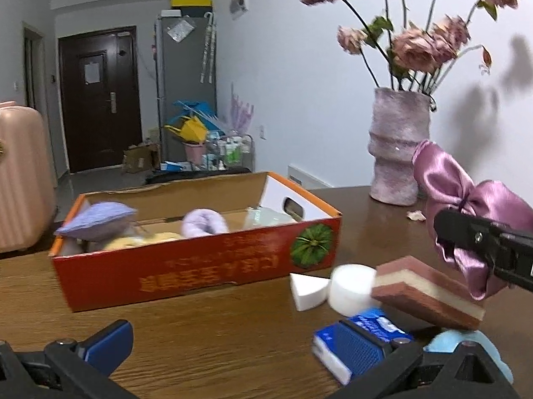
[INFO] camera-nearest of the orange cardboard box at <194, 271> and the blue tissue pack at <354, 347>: the blue tissue pack
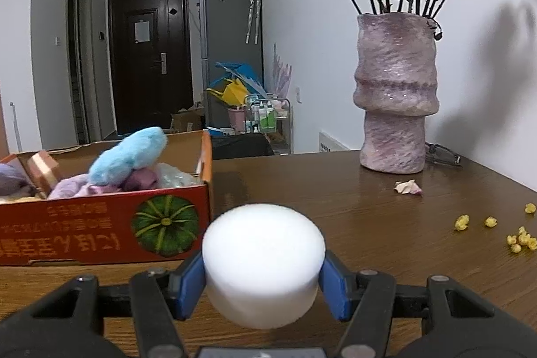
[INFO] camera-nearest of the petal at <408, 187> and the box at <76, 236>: the box
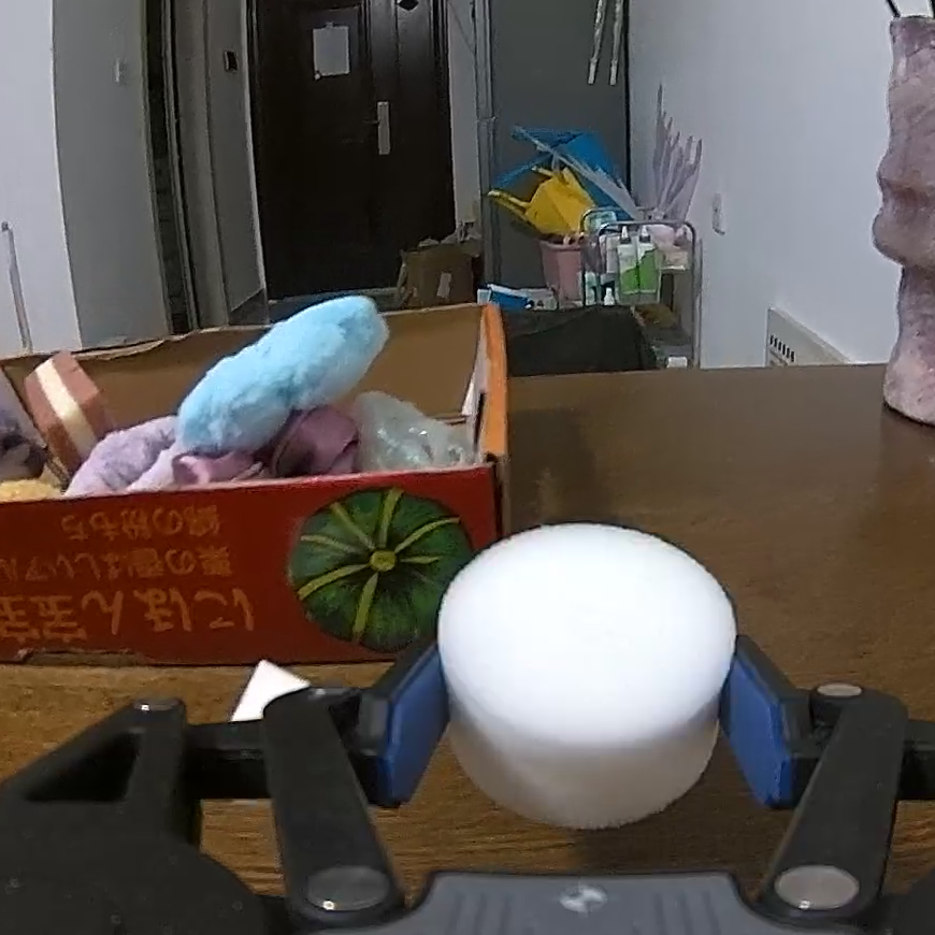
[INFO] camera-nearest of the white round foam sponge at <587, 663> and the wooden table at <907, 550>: the white round foam sponge
